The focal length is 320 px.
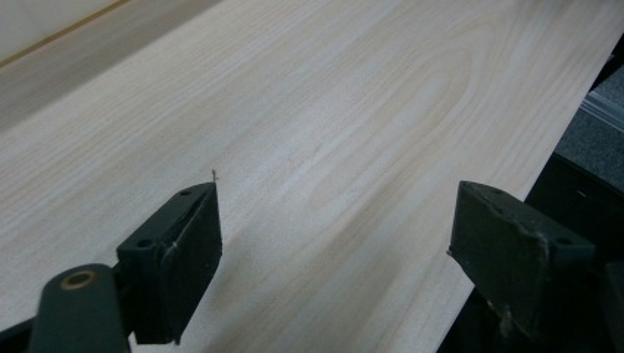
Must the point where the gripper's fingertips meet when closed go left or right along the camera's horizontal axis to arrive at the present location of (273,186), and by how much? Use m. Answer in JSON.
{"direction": "left", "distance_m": 0.025}

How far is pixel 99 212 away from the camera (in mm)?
115

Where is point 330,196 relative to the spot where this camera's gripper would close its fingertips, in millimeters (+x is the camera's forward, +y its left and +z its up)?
(14, 3, -1)

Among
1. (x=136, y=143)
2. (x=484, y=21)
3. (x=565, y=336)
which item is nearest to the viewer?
(x=565, y=336)

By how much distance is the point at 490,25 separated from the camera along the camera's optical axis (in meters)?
0.184

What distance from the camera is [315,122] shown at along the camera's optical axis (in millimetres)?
141

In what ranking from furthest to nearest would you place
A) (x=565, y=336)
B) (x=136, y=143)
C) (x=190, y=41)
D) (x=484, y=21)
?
(x=484, y=21)
(x=190, y=41)
(x=136, y=143)
(x=565, y=336)

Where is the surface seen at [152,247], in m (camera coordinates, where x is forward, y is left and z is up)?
(0.061, 0.030, -0.014)

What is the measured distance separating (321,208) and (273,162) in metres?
0.027

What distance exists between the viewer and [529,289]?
0.061 meters

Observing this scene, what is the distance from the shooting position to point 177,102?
0.139 meters

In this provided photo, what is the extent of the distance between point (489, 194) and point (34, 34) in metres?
0.186

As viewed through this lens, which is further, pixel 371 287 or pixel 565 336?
pixel 371 287

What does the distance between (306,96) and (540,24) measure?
0.156m

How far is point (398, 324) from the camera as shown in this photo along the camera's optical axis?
10.8cm

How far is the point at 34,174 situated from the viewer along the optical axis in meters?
0.119

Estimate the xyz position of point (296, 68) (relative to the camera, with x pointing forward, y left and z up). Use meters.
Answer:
(0.154, 0.007, 0.052)

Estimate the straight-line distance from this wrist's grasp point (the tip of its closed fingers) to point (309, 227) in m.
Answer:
0.018

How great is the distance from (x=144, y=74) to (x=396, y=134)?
0.384 feet

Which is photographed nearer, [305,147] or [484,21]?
[305,147]

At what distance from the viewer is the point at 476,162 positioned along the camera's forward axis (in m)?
0.140

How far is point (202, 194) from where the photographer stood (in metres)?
0.083

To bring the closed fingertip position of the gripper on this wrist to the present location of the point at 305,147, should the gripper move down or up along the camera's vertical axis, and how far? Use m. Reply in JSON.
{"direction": "up", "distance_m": 0.018}

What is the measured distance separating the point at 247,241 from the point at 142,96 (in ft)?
0.267

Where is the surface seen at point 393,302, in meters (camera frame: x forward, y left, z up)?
(0.111, -0.029, -0.044)

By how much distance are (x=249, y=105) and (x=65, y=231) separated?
84 mm
